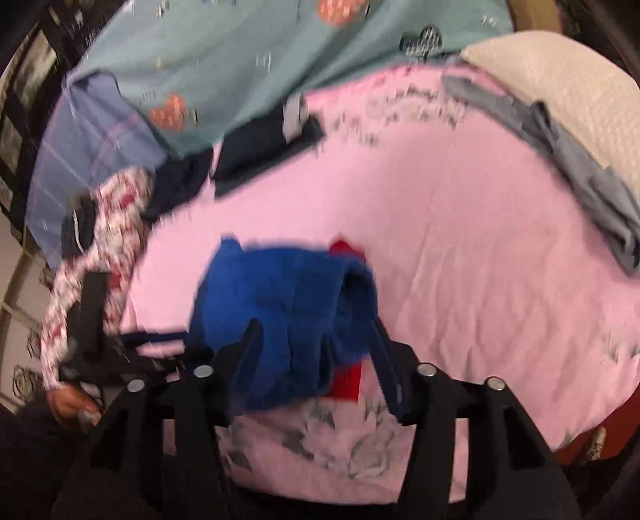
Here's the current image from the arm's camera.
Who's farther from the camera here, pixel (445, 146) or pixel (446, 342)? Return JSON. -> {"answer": "pixel (445, 146)"}
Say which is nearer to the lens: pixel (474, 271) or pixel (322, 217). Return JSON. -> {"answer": "pixel (474, 271)"}
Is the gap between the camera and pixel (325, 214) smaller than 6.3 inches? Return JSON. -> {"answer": false}
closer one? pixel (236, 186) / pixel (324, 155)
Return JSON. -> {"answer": "pixel (324, 155)"}
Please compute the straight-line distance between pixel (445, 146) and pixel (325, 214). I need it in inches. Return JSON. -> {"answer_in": 7.8}
